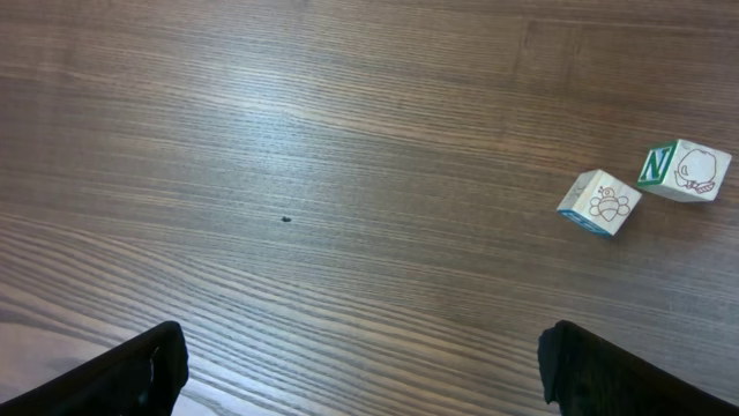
- Work out which of the point at [589, 156] and the point at [169, 150] is closer to the camera.
= point at [589, 156]
- The point at [320, 199] and the point at [99, 372]: distance in meters? Roughly is fine.
= 0.22
- Let me know the depth of the point at [320, 199]. (Unit: meters) Roughly is fine.
= 0.28
- Between the point at [353, 155] and the point at [169, 150], what's the distance in meters? Roughly is fine.
= 0.15
- In three-dimensional space, how far apart are the point at [475, 156] and the point at [589, 156] in meters? Roughly is fine.
= 0.08
